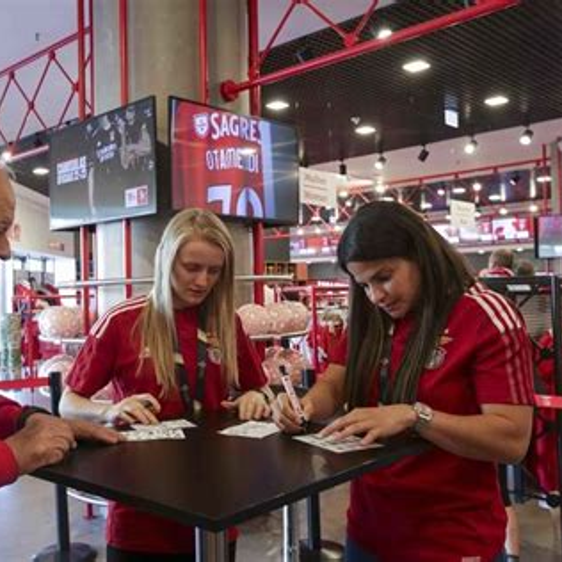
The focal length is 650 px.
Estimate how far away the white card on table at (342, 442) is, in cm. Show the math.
Opposite edges: (294, 440), (382, 446)
Real size ≈ 19.9 cm
Size in the image = √((382 − 294)² + (446 − 440)²) = 88 px
Distance = focal length × real size / size in the image = 650 × 19.9 / 88 = 147.0 cm
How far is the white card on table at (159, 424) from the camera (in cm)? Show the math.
Opposite edges: (131, 424), (196, 424)
Real size ≈ 17.6 cm
Size in the image = 196 − 131 = 65 px
Distance = focal length × real size / size in the image = 650 × 17.6 / 65 = 176.0 cm
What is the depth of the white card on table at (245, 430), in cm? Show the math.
Opposite edges: (223, 428), (279, 431)
Real size ≈ 14.7 cm
Size in the image = √((279 − 223)² + (431 − 428)²) = 56 px
Distance = focal length × real size / size in the image = 650 × 14.7 / 56 = 170.6 cm
